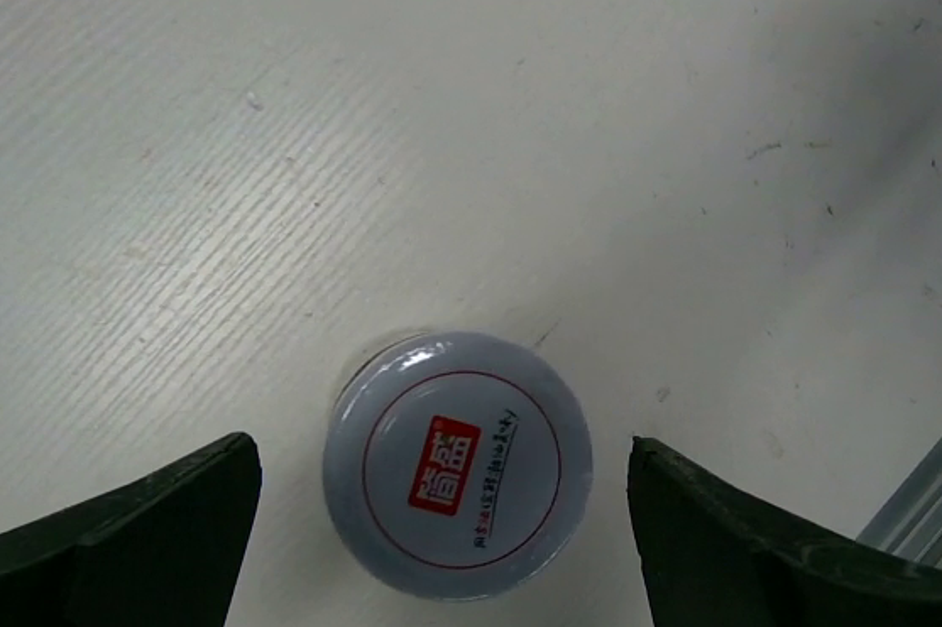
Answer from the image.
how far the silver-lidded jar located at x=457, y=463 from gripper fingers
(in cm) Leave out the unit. 0.8
